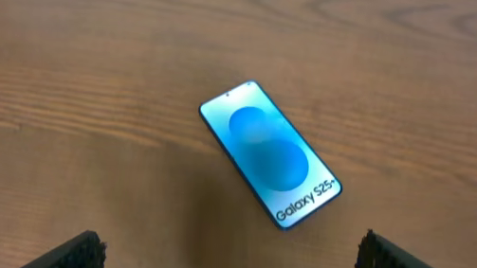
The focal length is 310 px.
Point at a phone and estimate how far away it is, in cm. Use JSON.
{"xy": [291, 179], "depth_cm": 29.2}
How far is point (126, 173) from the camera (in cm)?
29.9
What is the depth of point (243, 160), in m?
0.300
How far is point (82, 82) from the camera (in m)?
0.351
